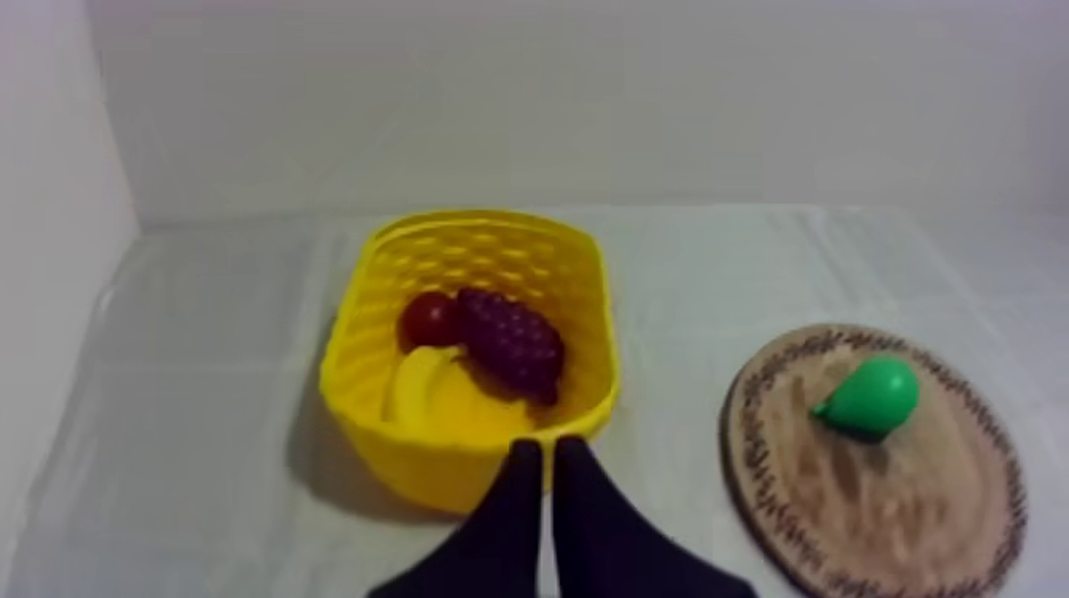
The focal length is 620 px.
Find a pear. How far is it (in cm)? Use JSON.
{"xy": [869, 396], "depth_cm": 46.2}
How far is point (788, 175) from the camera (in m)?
0.736
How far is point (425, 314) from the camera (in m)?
0.510
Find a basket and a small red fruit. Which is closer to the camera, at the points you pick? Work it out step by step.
Basket: at (476, 463), depth ≈ 35.1 cm
Small red fruit: at (425, 318), depth ≈ 50.9 cm
Depths: 35.1 < 50.9
Closer to the camera: basket
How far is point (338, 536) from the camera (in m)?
0.400
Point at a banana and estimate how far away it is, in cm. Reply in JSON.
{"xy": [411, 387], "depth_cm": 46.7}
